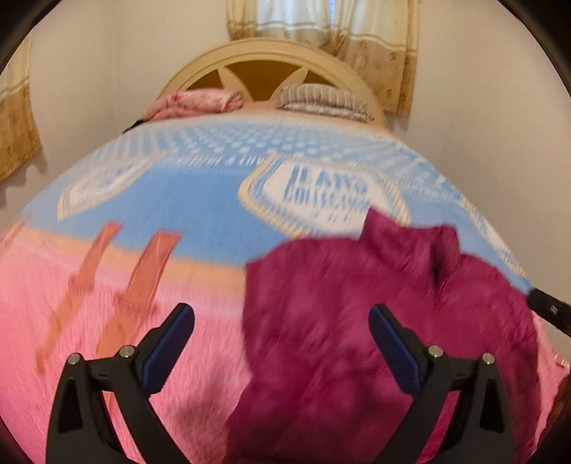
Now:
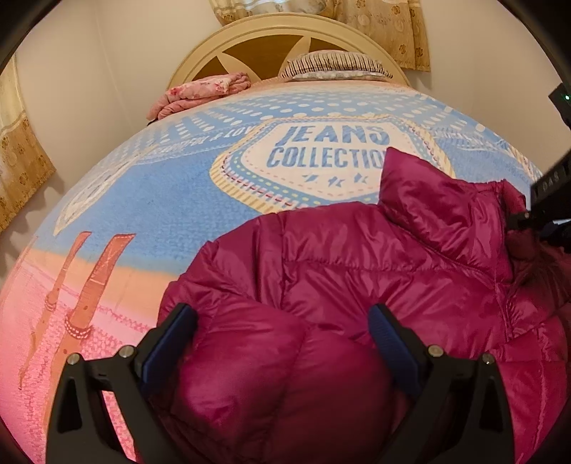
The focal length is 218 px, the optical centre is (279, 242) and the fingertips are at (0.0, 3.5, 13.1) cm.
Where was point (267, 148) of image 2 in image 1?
[280, 184]
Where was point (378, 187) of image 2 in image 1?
[360, 229]
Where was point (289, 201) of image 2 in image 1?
[304, 229]
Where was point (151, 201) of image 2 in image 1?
[188, 209]
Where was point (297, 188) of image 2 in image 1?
[308, 221]
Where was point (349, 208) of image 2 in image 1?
[346, 242]
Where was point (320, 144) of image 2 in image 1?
[319, 188]
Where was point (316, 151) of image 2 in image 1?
[317, 194]
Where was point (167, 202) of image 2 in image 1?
[206, 213]
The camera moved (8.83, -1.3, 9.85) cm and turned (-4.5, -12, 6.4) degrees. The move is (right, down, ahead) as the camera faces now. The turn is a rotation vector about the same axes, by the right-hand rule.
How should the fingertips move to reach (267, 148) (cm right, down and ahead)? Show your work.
Same point in image 1: (280, 184)
Lens distortion: small
Without the rotation = (280, 184) rotated by (4.5, 12, -6.4) degrees = (319, 161)
Disparity in x = 319 - 267 = 52 px
Pixels from centre = 319 - 279 = 40 px
Depth = (focal length * move right - pixels from centre * move ahead) / disparity = (218 * 8.83 - 40 * 9.85) / 52 = (1924.94 - 394) / 52 = 1530.94 / 52 = 29.4 cm
Right of the camera: about -1.7 cm
Down from the camera: about -13.6 cm
From the fingertips = (right, down, depth) - fingertips = (-1.7, -13.6, 29.4) - (0.0, 3.5, 13.1) = (-1.7, -17.1, 16.3) cm
Between the fingers? no
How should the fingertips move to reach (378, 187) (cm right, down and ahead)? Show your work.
Same point in image 1: (360, 229)
Lens distortion: too large to triangulate
Depth: about 19.8 cm
Right of the camera: about 10.0 cm
Down from the camera: about -5.5 cm
From the fingertips = (right, down, depth) - fingertips = (10.0, -5.5, 19.8) - (0.0, 3.5, 13.1) = (10.0, -9.0, 6.7) cm
Between the fingers? no
